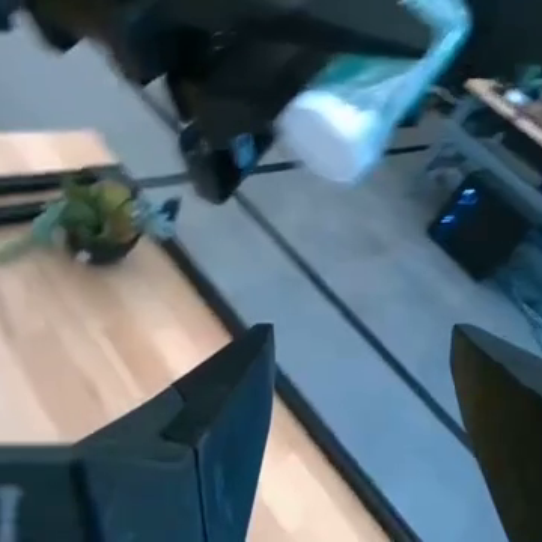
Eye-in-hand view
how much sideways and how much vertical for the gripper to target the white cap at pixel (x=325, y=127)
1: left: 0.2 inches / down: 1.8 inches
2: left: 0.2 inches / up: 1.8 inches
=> 2
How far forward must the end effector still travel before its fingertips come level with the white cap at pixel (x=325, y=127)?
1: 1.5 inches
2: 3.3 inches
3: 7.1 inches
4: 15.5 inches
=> 1
